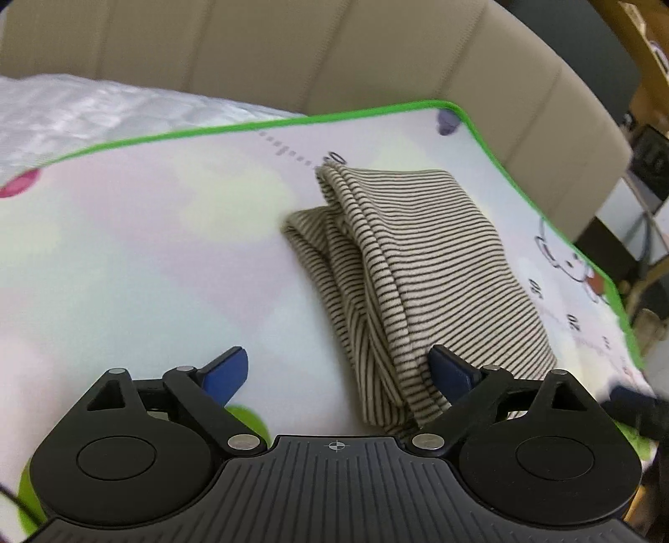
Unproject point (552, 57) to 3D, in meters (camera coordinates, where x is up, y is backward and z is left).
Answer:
(0.385, -0.342, -0.379)

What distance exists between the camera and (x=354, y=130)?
37.1 cm

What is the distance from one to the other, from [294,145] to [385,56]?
8.61 inches

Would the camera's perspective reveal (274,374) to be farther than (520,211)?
No

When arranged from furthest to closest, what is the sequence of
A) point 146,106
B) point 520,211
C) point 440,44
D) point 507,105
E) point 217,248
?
point 520,211 > point 507,105 > point 440,44 > point 146,106 > point 217,248

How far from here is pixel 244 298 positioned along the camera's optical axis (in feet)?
0.59

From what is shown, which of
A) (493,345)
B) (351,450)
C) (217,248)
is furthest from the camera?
(217,248)

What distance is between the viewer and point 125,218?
0.17 metres

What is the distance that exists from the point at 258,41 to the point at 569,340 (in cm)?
58.5

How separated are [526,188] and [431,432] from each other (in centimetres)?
60.9

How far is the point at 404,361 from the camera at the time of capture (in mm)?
134

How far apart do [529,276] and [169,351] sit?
410 millimetres

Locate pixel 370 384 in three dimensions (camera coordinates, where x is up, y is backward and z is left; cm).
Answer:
(-5.6, -15.8, -1.8)

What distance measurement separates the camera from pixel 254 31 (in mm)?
329

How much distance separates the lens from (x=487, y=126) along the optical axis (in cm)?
43.9

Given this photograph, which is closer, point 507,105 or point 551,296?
point 551,296

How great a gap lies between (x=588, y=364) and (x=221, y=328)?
425mm

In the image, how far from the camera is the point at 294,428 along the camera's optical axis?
0.480 ft

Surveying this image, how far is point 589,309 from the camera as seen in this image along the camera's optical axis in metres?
0.41

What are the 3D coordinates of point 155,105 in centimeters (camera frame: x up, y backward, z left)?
(21.7, -30.2, 22.5)

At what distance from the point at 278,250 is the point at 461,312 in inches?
4.99

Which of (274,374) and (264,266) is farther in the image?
(264,266)

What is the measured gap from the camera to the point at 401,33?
1.120ft
